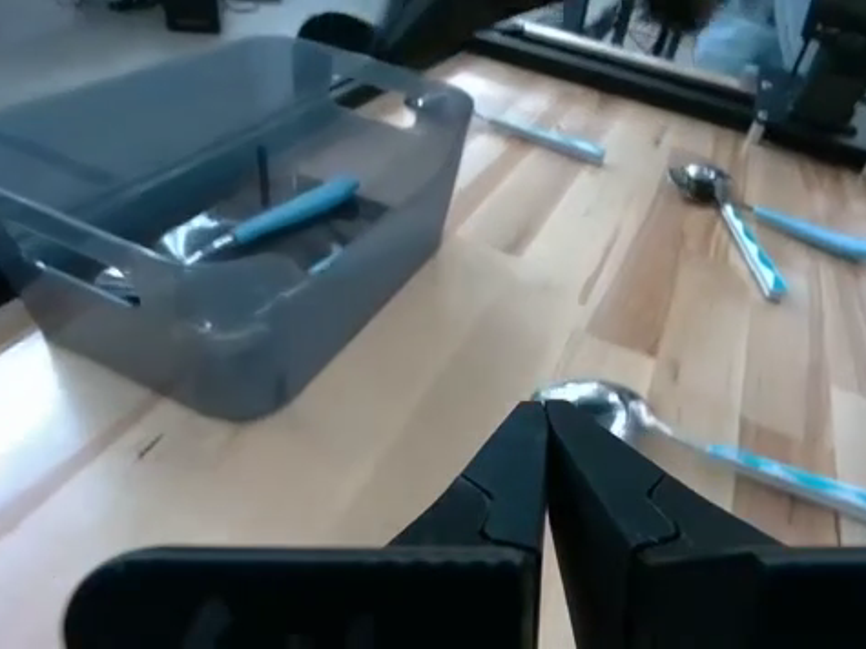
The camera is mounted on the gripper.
### Confirm or deny: the dark grey bin @ (82, 168) is wider than 30 cm.
no

